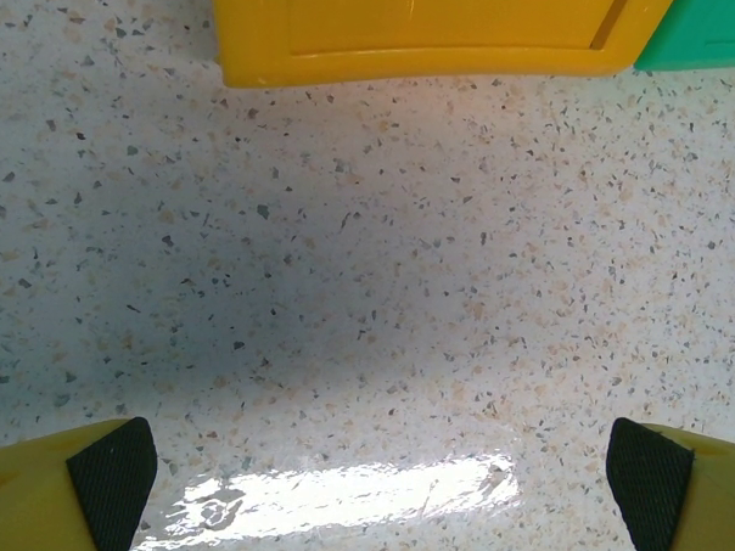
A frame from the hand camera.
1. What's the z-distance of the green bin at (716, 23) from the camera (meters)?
0.135
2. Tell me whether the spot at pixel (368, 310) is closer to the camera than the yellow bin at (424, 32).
no
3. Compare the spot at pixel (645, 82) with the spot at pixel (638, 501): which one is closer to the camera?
spot at pixel (638, 501)
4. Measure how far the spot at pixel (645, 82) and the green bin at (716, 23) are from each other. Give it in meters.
0.044
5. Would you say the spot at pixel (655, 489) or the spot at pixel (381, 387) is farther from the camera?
spot at pixel (381, 387)
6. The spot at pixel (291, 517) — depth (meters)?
0.144
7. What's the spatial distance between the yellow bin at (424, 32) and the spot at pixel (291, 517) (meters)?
0.142
